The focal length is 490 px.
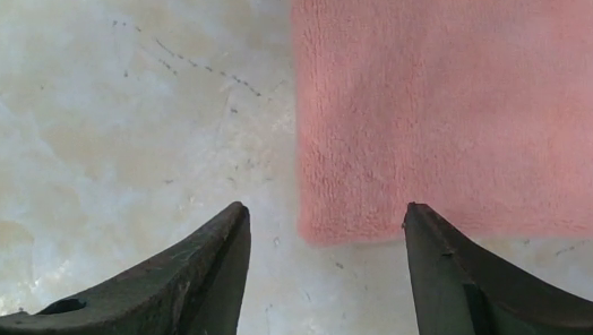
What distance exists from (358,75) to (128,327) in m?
0.14

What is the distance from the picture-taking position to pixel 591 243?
0.626 feet

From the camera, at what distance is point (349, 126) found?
0.20 meters

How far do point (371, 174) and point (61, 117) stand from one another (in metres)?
0.13

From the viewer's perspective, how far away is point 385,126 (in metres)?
0.19

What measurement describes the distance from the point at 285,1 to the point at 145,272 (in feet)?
0.43

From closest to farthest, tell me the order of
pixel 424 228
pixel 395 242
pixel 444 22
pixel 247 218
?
pixel 424 228 → pixel 247 218 → pixel 444 22 → pixel 395 242

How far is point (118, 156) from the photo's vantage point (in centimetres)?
21.7

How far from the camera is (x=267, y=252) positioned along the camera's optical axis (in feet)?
0.70

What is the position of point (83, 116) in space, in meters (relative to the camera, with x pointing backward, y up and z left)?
(-0.216, 0.022, 0.090)

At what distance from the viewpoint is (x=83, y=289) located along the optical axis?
0.758 feet

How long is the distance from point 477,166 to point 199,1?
0.428ft

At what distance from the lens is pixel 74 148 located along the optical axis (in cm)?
21.9

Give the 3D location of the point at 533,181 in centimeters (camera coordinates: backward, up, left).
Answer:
(-19.0, -0.6, -9.6)

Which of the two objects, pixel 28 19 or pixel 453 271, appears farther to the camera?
pixel 28 19

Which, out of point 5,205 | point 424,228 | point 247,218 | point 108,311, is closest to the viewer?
point 108,311

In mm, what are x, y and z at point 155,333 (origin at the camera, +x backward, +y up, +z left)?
(-74, -24, 20)

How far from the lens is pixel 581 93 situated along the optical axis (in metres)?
0.18

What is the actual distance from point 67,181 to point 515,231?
0.631ft

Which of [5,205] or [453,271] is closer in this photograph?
[453,271]

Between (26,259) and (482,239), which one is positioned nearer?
(482,239)

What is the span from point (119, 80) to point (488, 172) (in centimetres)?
15.7

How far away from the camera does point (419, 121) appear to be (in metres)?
0.19
